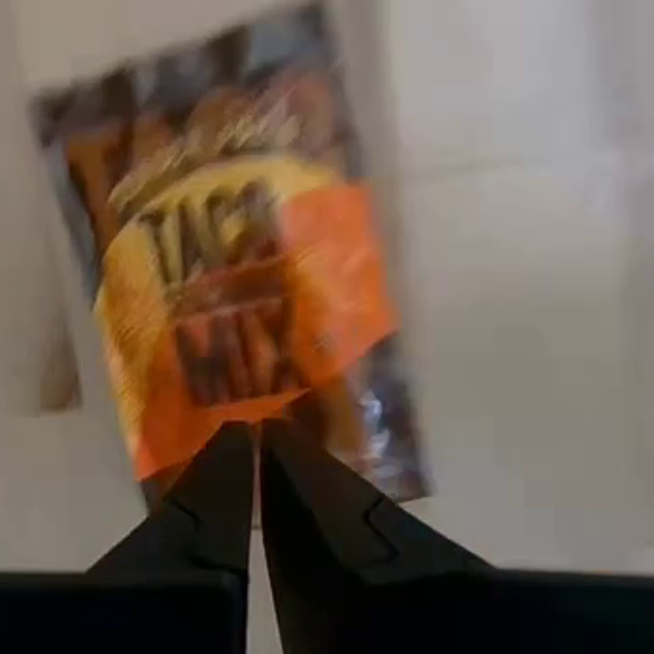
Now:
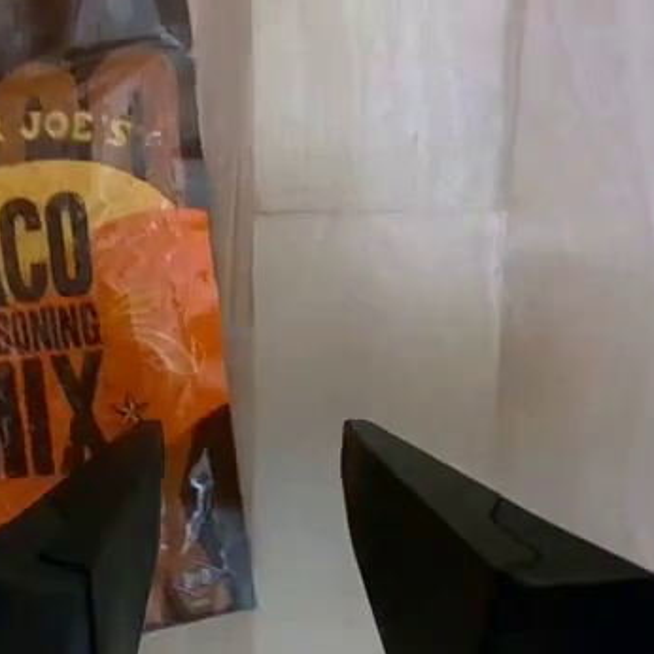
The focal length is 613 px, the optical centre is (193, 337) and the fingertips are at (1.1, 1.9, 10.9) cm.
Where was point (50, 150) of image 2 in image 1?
[240, 150]
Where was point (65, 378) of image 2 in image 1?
[265, 322]
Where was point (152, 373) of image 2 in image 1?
[331, 312]
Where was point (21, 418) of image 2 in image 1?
[236, 356]
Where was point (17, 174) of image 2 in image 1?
[216, 172]
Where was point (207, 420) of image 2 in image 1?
[379, 344]
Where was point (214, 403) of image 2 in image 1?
[382, 332]
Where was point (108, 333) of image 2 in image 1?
[294, 285]
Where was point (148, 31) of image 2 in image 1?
[304, 49]
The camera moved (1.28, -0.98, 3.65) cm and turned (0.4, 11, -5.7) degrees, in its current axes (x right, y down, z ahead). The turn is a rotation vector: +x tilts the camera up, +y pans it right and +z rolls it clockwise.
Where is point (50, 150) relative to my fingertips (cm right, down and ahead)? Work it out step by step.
Same point in image 1: (240, 150)
Lens distortion: small
Without the rotation = (240, 150) rotated by (-0.4, -11, 5.7) degrees = (140, 154)
Shift in x = 140 - 50 = 90 px
Pixels from centre = 140 - 193 = -53 px
Depth = (focal length × move right - pixels from centre × move ahead) / shift = (613 × 1.28 - (-53) × 3.65) / 90 = (784.64 - (-193.45)) / 90 = 978.09 / 90 = 10.9 cm
Right of the camera = (x - centre x) × depth / focal length = (50 - 193) × 10.9 / 613 = -2.5 cm
Down from the camera = (y - centre y) × depth / focal length = (150 - 337) × 10.9 / 613 = -3.3 cm
Offset = (right, down, depth) - fingertips = (-2.5, -3.3, 10.9) - (1.1, 1.9, 10.9) = (-3.6, -5.2, 0.0) cm
If I closed now, would that point be between the fingertips? no
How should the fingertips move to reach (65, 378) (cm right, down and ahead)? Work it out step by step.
Same point in image 1: (265, 322)
Lens distortion: small
Without the rotation = (265, 322) rotated by (-0.4, -11, 5.7) degrees = (148, 328)
Shift in x = 148 - 65 = 83 px
Pixels from centre = 148 - 193 = -45 px
Depth = (focal length × move right - pixels from centre × move ahead) / shift = (613 × 1.28 - (-45) × 3.65) / 83 = (784.64 - (-164.25)) / 83 = 948.89 / 83 = 11.4 cm
Right of the camera = (x - centre x) × depth / focal length = (65 - 193) × 11.4 / 613 = -2.4 cm
Down from the camera = (y - centre y) × depth / focal length = (378 - 337) × 11.4 / 613 = 0.8 cm
Offset = (right, down, depth) - fingertips = (-2.4, 0.8, 11.4) - (1.1, 1.9, 10.9) = (-3.5, -1.1, 0.5) cm
If I closed now, would that point be between the fingertips? maybe
